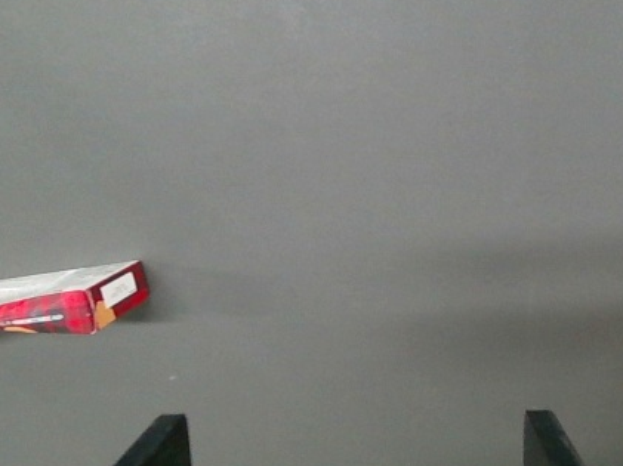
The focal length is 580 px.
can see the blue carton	no
